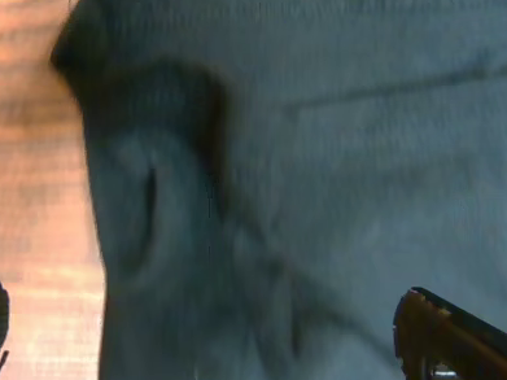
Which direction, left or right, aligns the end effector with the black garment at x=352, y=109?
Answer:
Right!
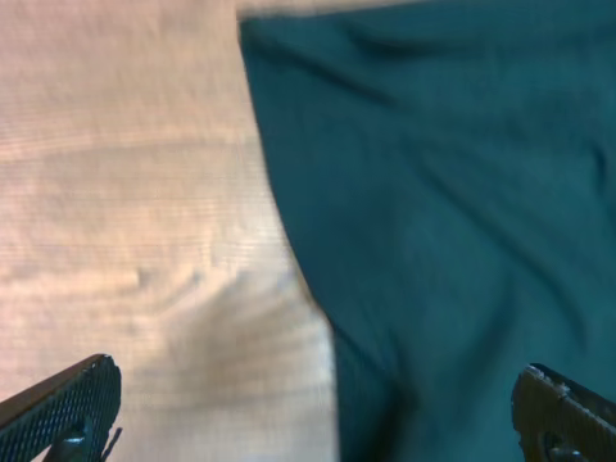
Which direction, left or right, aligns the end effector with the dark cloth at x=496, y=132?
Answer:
Right!
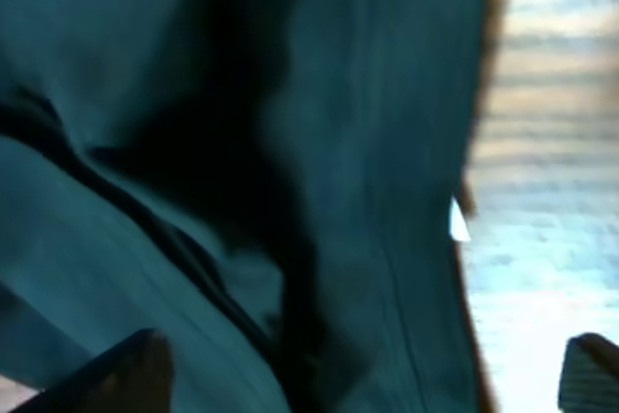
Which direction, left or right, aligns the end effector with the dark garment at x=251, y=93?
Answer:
Left!
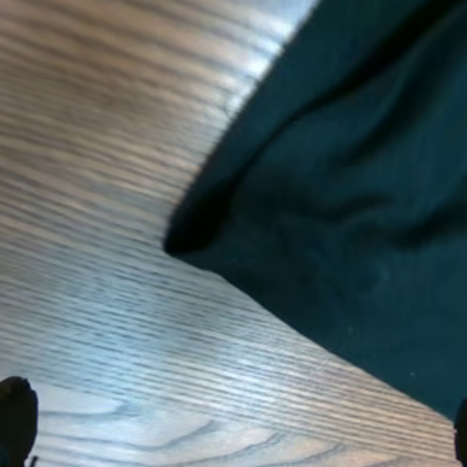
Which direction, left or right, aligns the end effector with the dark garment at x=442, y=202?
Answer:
Right!
